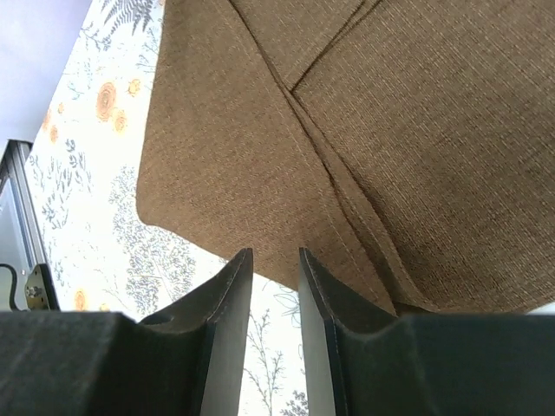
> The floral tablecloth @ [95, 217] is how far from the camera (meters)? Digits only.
0.356
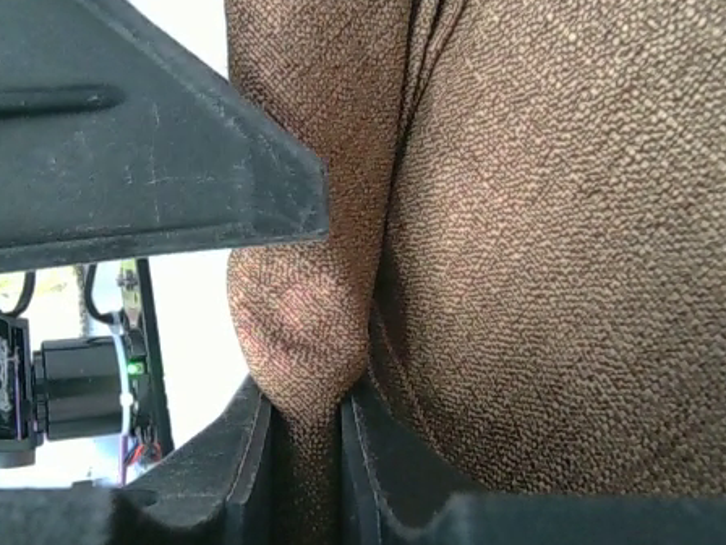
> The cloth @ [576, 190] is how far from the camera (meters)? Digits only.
0.091
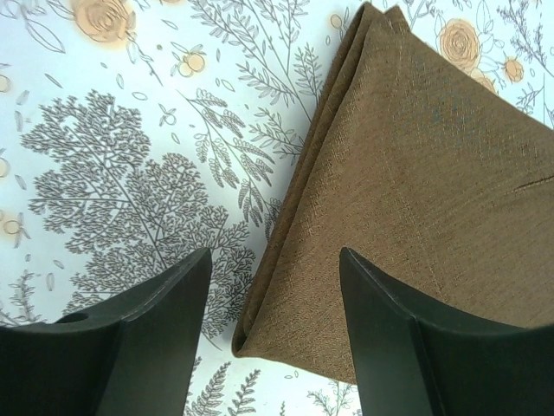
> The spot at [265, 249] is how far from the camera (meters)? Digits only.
0.193
